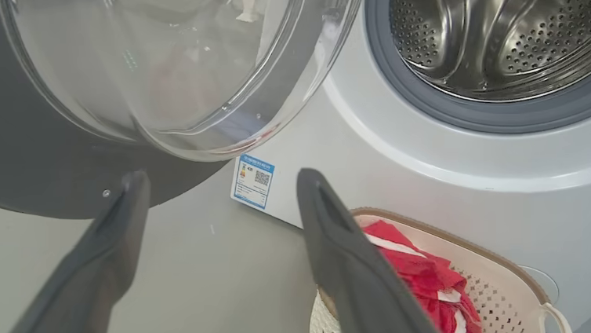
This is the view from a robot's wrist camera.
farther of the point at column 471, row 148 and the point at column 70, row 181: point at column 471, row 148
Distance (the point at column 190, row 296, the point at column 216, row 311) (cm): 5
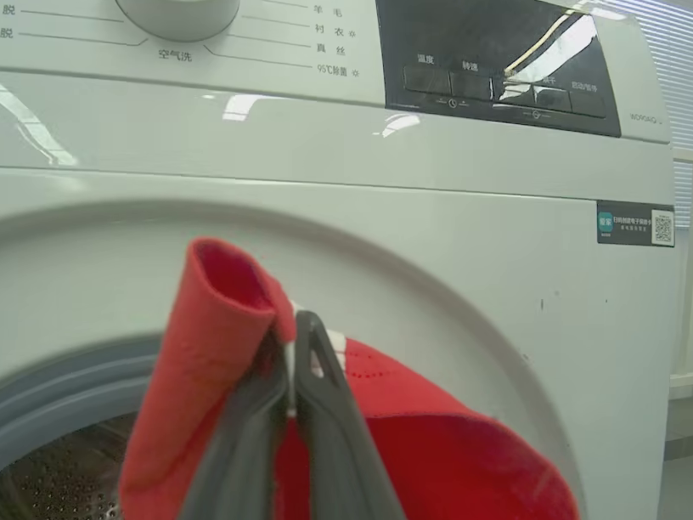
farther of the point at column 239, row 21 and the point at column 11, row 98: point at column 239, row 21
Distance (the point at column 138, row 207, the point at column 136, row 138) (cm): 3
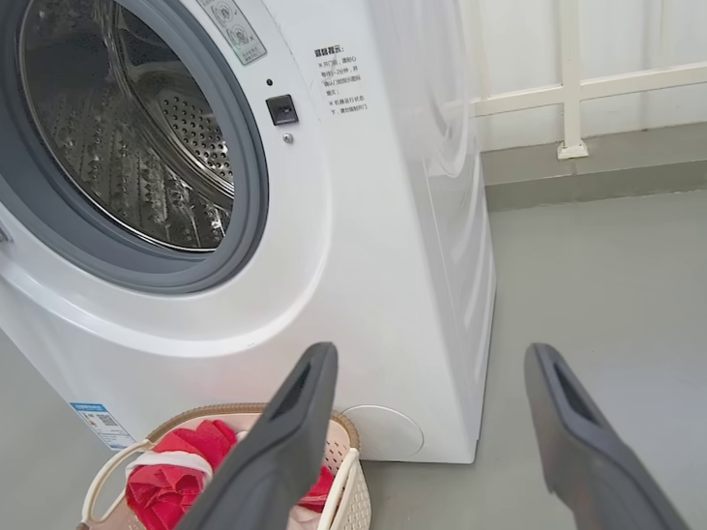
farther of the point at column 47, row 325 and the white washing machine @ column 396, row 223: point at column 47, row 325
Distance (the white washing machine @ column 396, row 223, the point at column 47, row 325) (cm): 51
